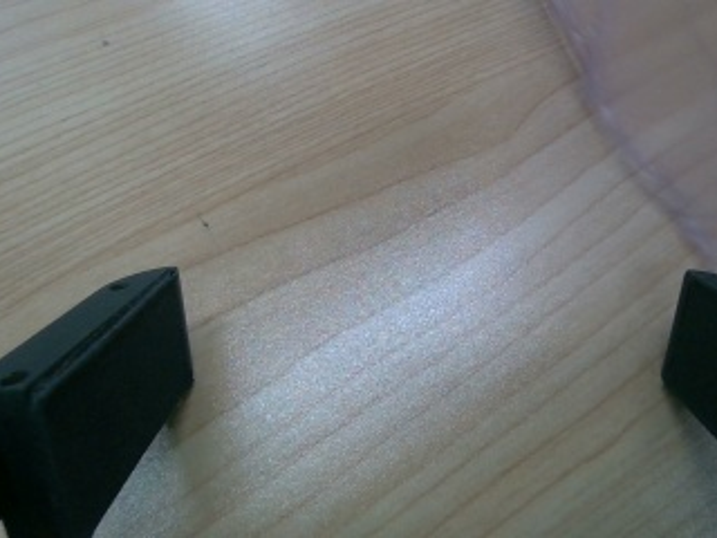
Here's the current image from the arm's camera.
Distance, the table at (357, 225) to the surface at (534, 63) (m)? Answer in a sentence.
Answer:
The distance is about 0.071 metres.
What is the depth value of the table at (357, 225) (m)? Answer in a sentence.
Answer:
The depth is 0.113 metres.
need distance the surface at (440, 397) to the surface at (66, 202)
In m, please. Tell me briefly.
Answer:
Roughly 0.098 metres in a straight line.
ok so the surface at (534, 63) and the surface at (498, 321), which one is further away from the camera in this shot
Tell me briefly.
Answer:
Farther: the surface at (534, 63)
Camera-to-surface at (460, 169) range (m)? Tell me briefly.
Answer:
0.119 metres.
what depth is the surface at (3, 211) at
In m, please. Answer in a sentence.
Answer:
The depth is 0.118 metres.
